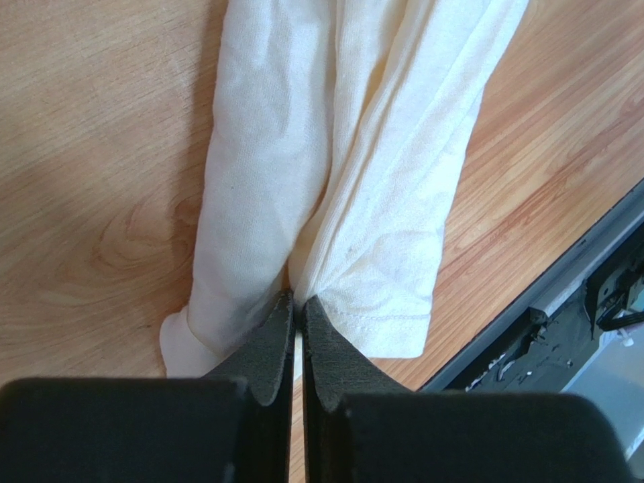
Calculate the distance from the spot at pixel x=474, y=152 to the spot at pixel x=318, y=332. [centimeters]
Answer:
Approximately 13.5 cm
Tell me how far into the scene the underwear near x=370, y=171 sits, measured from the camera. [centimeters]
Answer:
Approximately 14.0 cm
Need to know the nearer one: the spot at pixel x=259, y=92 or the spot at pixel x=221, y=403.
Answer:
The spot at pixel x=221, y=403
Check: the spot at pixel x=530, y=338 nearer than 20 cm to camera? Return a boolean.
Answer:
False
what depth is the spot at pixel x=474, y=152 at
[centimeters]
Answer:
Approximately 20.2 cm
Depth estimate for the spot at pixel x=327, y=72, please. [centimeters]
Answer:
Approximately 12.8 cm
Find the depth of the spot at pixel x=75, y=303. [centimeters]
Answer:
Approximately 11.8 cm
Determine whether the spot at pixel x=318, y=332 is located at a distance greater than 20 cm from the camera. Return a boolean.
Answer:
False
